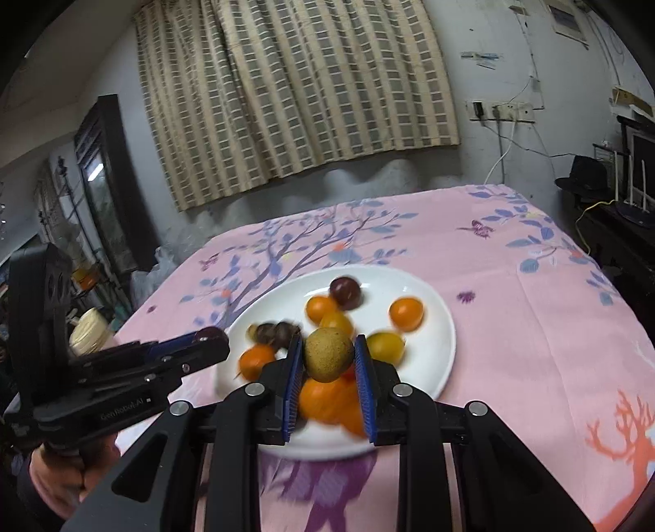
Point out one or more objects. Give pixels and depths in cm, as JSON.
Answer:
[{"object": "white plate", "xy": [434, 360], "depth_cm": 20.7}, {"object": "striped curtain", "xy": [303, 94], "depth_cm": 83.3}, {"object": "pink table", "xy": [532, 348], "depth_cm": 18.1}, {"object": "small yellow-green fruit", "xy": [328, 354], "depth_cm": 11.0}]

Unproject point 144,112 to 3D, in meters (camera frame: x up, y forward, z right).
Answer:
(0.996, 0.949, -1.107)

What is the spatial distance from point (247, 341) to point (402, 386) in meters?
0.258

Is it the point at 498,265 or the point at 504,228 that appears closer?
the point at 498,265

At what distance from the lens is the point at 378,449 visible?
166 millimetres

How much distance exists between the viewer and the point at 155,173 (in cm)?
118.5

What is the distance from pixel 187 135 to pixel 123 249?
944mm

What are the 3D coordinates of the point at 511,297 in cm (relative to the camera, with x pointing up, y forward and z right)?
(-2.2, 24.2, 21.7)

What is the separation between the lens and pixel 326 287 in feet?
1.143

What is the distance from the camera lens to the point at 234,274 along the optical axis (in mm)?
497

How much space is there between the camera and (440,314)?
0.773 feet

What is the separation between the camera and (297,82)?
80.0 centimetres

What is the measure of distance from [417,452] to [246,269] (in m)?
0.496

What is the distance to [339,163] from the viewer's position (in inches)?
39.65

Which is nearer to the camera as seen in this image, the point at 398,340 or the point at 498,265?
the point at 398,340

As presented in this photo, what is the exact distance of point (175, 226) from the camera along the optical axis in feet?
4.517

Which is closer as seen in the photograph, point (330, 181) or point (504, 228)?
point (504, 228)

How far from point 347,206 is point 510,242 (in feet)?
1.313
